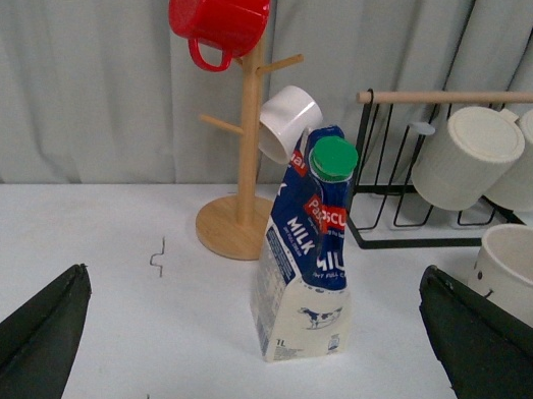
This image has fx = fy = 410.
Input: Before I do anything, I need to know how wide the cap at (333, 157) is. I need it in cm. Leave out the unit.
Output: 2.9
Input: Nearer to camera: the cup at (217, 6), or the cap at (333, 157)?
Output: cap
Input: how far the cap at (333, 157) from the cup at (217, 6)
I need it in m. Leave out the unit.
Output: 0.168
